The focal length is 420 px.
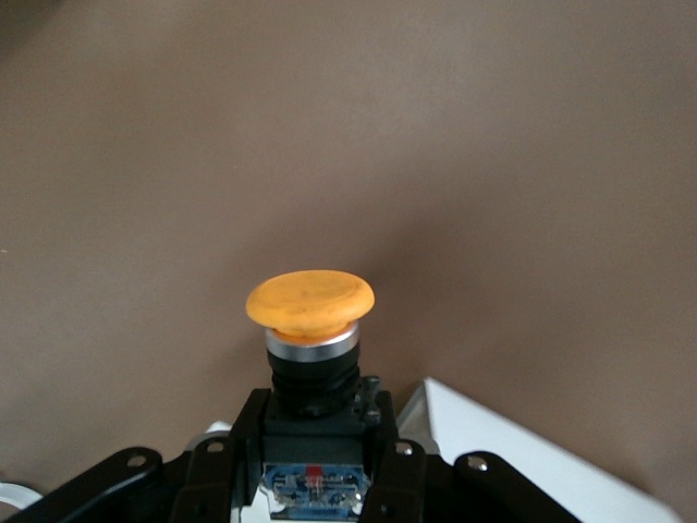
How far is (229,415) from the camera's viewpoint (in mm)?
560

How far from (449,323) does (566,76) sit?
11.21 inches

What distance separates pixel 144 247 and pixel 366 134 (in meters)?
0.297

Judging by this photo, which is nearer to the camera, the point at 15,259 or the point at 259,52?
the point at 259,52

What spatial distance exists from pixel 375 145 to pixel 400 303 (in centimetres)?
18.1

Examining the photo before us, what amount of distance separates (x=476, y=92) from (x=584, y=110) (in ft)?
0.358

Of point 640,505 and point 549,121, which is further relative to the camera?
point 640,505

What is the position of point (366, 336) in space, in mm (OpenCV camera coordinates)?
(18, 88, 510)

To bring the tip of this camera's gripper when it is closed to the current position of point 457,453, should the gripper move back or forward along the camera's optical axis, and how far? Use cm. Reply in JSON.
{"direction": "forward", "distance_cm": 23.7}

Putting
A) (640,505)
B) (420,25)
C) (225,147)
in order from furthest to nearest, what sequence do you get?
(640,505) > (225,147) > (420,25)

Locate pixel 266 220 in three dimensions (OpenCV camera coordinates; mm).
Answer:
(-97, -49, 483)

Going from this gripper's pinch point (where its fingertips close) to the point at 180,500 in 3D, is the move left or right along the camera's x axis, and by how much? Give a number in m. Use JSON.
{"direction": "left", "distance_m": 0.027}

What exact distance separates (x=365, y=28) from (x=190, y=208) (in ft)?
0.895

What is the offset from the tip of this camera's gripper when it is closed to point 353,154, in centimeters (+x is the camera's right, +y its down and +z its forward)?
(1.3, -17.7, 28.9)

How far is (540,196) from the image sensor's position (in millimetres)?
446

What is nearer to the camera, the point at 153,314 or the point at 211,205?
the point at 211,205

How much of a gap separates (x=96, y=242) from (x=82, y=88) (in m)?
0.175

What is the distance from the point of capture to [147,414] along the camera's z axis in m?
0.572

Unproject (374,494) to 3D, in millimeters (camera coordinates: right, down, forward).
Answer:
(5, 50, 92)

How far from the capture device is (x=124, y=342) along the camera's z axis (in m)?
0.545

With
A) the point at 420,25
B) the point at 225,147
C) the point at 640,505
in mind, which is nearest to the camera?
the point at 420,25

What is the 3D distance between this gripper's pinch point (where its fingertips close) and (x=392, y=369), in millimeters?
367

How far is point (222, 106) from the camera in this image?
453 millimetres

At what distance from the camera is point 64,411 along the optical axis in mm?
584

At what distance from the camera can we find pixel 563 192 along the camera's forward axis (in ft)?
1.451

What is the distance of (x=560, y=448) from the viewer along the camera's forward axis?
1.719 feet

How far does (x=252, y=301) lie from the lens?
0.427ft
